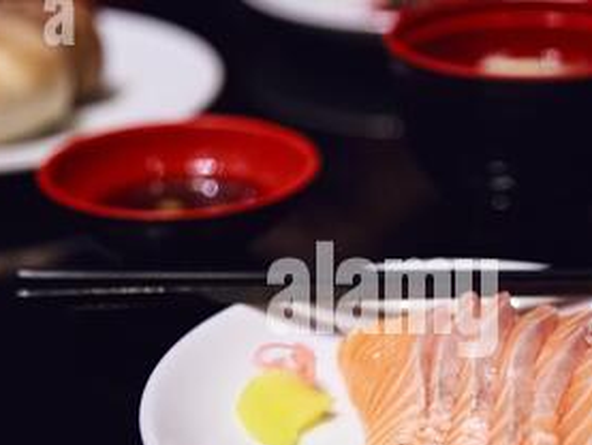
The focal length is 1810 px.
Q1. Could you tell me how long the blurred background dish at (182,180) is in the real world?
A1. around 92 millimetres

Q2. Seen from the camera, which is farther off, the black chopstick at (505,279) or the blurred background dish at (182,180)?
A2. the blurred background dish

